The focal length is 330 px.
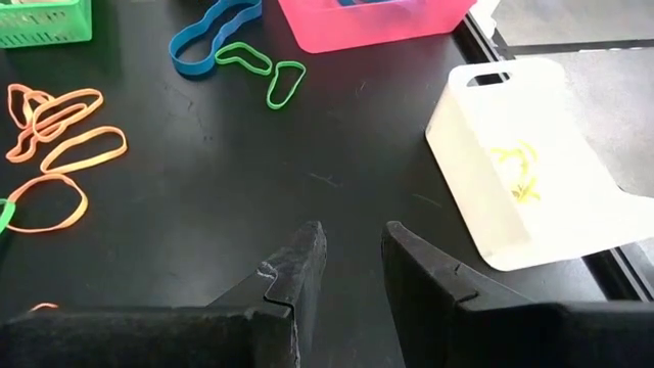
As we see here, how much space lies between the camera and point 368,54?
428mm

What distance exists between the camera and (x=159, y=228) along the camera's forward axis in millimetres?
293

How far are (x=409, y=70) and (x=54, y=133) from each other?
395 mm

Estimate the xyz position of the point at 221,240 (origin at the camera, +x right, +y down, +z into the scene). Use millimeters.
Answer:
(-92, 52, 296)

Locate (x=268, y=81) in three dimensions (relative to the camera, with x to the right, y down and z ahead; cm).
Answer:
(-6.6, -11.7, 38.7)

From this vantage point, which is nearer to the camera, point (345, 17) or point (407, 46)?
point (345, 17)

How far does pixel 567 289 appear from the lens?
0.316m

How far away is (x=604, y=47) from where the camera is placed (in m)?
1.917

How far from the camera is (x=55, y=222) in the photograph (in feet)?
0.930

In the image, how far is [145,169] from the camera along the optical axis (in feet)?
1.040

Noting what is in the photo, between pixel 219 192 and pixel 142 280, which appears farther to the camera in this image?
pixel 219 192

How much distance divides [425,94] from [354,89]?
0.090 metres

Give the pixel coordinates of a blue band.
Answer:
(213,33)

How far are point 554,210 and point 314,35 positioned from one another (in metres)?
0.324

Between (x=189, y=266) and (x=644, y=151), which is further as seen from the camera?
(x=644, y=151)

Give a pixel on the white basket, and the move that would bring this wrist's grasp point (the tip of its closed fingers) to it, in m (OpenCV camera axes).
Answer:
[536,163], offset (0.224, -0.039, 0.256)

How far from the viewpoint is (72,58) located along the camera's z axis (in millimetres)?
365

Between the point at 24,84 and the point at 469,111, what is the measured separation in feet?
1.464

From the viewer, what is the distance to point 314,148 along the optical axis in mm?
353
